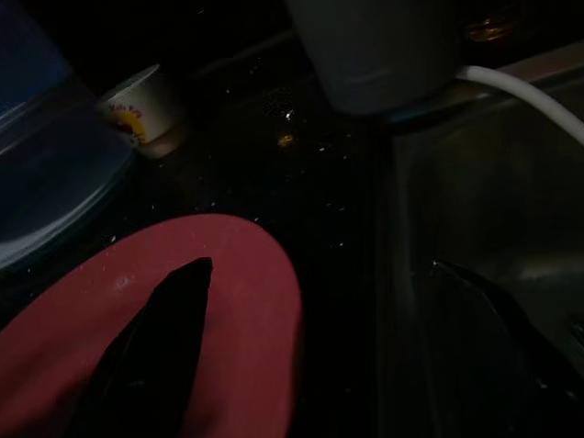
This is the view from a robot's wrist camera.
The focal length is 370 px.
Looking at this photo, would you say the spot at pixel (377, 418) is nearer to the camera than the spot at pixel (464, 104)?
Yes
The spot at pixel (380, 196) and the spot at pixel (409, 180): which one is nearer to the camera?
The spot at pixel (380, 196) is nearer the lens.
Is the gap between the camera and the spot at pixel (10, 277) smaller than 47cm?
Yes
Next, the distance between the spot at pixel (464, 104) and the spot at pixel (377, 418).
About 24.5cm.
